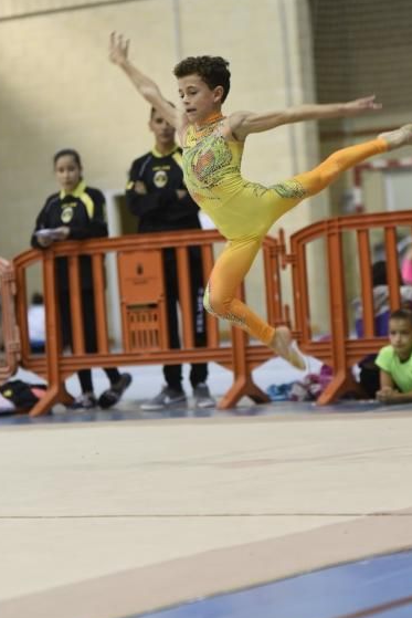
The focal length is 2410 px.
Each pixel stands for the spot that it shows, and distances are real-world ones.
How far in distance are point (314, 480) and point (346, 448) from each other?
189cm

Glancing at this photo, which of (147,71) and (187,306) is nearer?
(187,306)

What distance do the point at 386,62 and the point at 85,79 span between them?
4820 millimetres

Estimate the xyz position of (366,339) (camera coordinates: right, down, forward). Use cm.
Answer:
(109, 21, 1635)

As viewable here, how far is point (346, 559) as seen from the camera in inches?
256

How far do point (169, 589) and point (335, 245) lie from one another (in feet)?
35.4

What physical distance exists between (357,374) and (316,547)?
12.9m

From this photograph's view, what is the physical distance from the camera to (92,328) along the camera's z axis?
18.0 metres

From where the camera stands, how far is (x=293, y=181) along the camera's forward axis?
12.2 metres

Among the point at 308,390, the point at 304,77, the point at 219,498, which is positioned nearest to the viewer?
the point at 219,498

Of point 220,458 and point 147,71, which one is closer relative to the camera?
point 220,458

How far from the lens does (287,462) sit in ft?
34.8

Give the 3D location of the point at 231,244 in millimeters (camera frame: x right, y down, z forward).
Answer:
(133, -335, 12609)

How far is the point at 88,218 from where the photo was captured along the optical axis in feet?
58.1

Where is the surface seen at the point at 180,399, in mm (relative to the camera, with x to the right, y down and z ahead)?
(-185, 658, 17533)

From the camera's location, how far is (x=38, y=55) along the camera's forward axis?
3665 cm

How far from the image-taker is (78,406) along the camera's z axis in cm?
1785

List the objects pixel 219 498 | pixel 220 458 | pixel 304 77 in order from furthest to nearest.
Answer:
pixel 304 77 → pixel 220 458 → pixel 219 498

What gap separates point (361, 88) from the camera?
124 ft

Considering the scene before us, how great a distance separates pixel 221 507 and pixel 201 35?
89.9ft

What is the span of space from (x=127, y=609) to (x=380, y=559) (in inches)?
40.1

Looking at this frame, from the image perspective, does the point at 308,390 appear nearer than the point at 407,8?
Yes

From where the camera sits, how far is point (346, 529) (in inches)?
290
